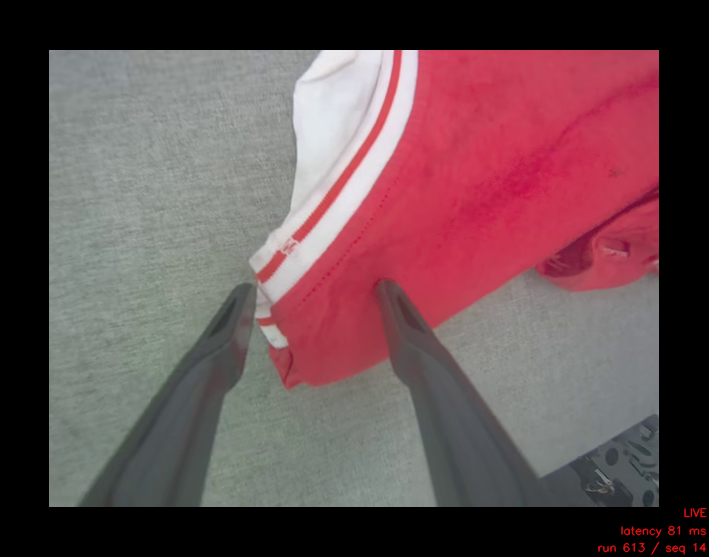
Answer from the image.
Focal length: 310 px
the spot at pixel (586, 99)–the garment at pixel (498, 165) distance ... 4.4 cm
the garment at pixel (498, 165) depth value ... 12.4 cm
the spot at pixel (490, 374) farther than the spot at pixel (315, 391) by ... 2.5 cm
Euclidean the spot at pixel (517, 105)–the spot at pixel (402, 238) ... 7.1 cm
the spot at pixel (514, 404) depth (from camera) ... 15.7 cm
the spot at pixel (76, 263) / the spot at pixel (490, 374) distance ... 17.6 cm
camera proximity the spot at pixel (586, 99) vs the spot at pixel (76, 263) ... The spot at pixel (76, 263)
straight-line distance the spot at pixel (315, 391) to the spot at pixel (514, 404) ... 10.0 cm
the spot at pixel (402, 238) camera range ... 11.8 cm
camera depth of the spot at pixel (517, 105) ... 12.3 cm
